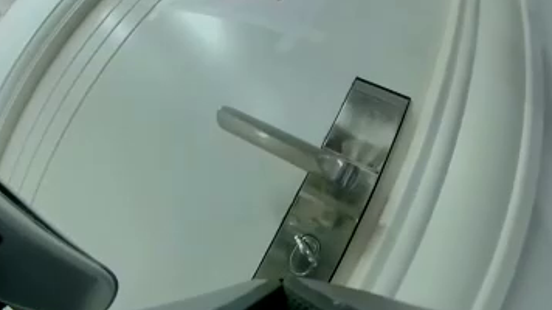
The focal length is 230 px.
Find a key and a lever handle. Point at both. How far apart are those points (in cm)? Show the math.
Key: pixel (303, 253), depth ≈ 21.6 cm
Lever handle: pixel (270, 140), depth ≈ 20.1 cm
Gap across the image ≈ 11.0 cm
Depth gap = 21.6 - 20.1 = 1.5 cm
Total distance = √(gap across the image² + depth gap²) = √(11.0² + 1.5²) = 11.1 cm
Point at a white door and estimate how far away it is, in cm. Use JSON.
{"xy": [144, 177], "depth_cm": 28.0}
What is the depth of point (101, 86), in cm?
35.3
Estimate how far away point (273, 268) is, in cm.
21.7
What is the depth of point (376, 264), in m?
0.182
